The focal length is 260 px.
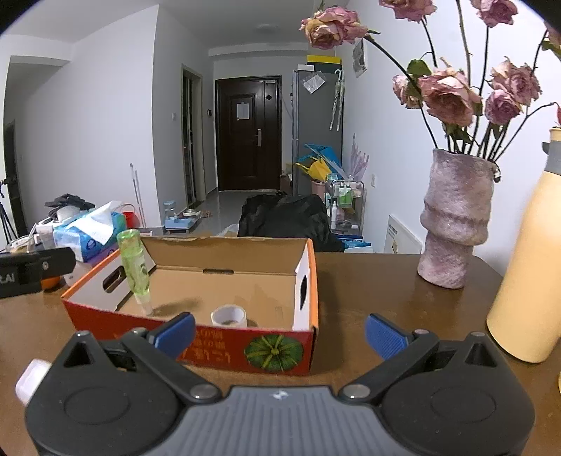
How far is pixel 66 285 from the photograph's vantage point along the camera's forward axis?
0.40 meters

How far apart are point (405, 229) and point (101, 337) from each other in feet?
4.00

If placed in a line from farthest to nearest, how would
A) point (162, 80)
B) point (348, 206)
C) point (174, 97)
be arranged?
1. point (174, 97)
2. point (162, 80)
3. point (348, 206)

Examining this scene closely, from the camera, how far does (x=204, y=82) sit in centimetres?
337.3

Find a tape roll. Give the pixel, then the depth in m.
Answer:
[229,316], 0.330 m

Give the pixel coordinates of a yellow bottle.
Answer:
(529, 266)

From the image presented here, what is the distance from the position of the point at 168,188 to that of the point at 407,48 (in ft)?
8.87

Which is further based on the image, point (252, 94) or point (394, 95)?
point (252, 94)

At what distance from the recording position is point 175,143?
280.2 cm

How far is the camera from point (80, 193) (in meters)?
2.38

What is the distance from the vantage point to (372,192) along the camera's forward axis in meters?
1.69

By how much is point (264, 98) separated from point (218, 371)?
14.969ft

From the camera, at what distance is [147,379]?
0.180 feet

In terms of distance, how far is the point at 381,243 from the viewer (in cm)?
150.7

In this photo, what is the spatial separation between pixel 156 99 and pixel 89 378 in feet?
9.61

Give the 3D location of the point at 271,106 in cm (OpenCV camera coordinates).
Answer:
(-17.5, -250.4, 395.1)

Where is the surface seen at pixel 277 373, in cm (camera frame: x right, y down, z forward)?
(-0.5, 12.8, 25.7)

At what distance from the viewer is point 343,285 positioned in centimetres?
42.7

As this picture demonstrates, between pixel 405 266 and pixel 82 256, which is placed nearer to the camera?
pixel 82 256
